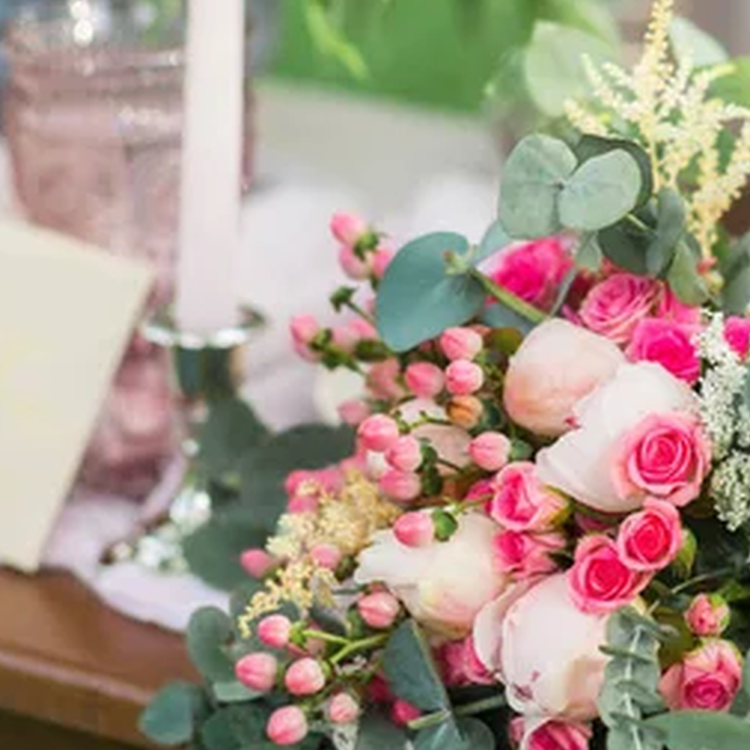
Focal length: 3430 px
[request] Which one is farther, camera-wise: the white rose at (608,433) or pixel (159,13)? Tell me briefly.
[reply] Looks like pixel (159,13).
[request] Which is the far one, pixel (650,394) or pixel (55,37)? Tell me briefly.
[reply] Pixel (55,37).
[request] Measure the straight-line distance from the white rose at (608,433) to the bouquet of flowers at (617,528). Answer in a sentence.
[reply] It's about 0.05 metres.
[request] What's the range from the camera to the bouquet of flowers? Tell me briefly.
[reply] Roughly 1.42 metres from the viewpoint.
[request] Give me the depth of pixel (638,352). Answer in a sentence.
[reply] It's about 1.43 metres away.
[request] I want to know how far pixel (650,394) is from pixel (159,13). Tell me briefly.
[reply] Somewhere around 0.78 metres.
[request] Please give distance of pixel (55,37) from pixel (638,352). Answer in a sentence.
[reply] They're about 0.66 metres apart.
